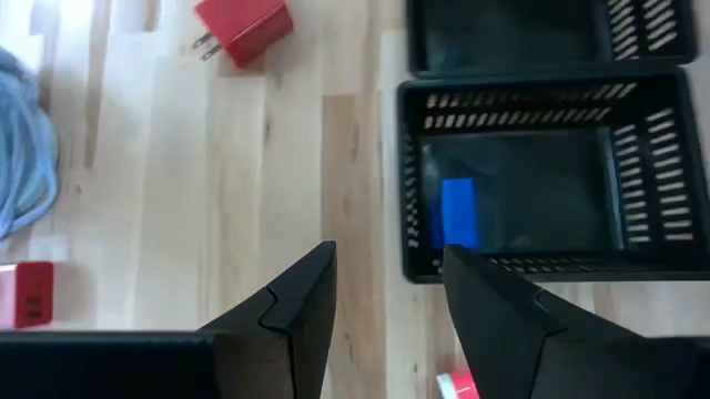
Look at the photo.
Turn the picture a quarter turn counterclockwise: would the pink charger block at (26,276) be below or above the red plug adapter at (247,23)?
=> below
To keep the red plug adapter from colliding with the pink charger block at (26,276), which sideways direction in the image should it not be moved, right or left?
=> left
